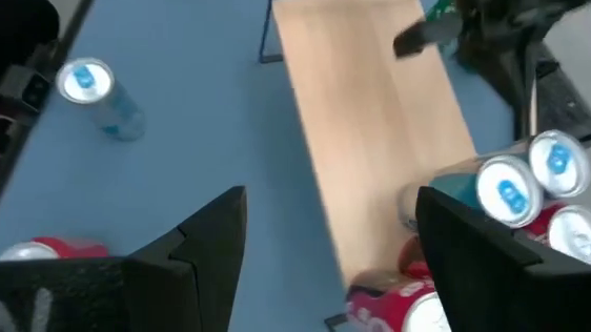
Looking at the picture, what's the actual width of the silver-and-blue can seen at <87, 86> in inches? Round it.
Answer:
About 2 inches.
